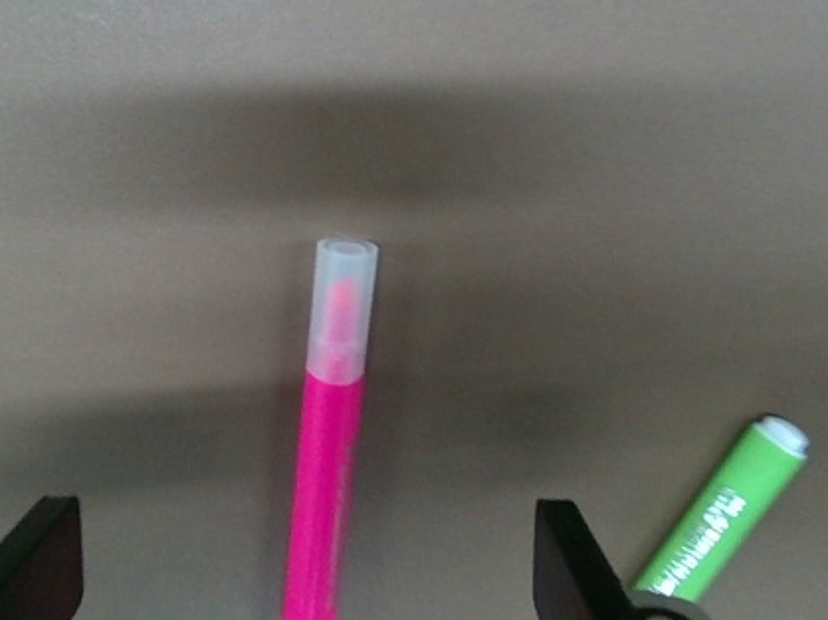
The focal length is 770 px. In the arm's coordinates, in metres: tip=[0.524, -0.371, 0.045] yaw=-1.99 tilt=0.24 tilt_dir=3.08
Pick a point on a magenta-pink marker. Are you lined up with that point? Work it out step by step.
Magenta-pink marker: pixel (327, 478)
Spot straight below the gripper: (305, 410)
Error right in the image ≈ 0.005 m
Error up in the image ≈ -0.019 m
Image right, in the arm's axes = (cos(yaw), sin(yaw)) = (cos(-1.99), sin(-1.99)) = (-0.407, -0.913)
Image up, in the arm's axes = (-sin(yaw), cos(yaw)) = (0.913, -0.407)
Move = error right × image right + error up × image up = 0.005 × (-0.407, -0.913) + (-0.019) × (0.913, -0.407) = (-0.019, 0.003) m
Target = tip + move = (0.524, -0.371) + (-0.019, 0.003) = (0.505, -0.368) m
Distance to move = √((-0.019)² + 0.003²) = 0.019 m
Lined up (within 0.02 m)? 0.019 < 0.02, so yes
